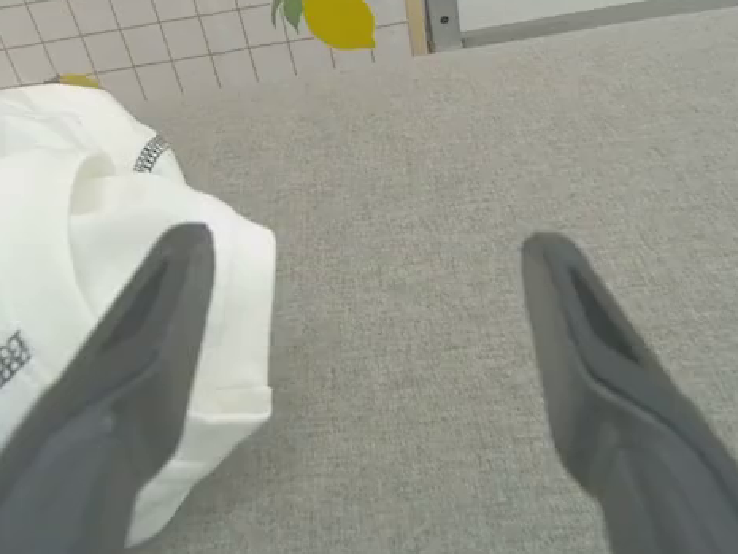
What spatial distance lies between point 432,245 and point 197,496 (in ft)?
0.377

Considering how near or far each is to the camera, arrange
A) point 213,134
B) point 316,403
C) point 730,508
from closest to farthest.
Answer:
point 730,508
point 316,403
point 213,134

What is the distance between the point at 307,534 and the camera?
0.673 ft

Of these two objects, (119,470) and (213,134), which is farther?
(213,134)

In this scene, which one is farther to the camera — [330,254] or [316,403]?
[330,254]

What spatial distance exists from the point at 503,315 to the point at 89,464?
18.6 centimetres

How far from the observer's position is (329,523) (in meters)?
0.206

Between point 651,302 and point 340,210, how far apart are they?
0.118 metres

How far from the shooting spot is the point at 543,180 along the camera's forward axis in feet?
0.987

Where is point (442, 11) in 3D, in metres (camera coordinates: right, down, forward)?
(0.101, -0.358, 1.025)

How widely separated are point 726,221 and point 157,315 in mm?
231

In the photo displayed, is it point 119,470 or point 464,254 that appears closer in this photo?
point 119,470

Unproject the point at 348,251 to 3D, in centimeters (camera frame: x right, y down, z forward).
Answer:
(-0.7, -0.9, 28.1)

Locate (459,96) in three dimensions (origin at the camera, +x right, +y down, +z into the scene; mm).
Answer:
(44, -87, 369)

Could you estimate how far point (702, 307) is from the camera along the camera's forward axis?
0.241m

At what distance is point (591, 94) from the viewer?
0.354 m

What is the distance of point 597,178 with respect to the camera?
29.7 cm

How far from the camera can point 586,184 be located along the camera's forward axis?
0.965ft

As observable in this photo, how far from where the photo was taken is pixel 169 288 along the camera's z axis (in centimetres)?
9.7

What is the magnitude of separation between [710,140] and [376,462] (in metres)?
0.192

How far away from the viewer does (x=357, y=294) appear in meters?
0.263

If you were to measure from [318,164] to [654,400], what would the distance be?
10.22 inches

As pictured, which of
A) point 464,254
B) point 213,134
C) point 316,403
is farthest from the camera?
point 213,134
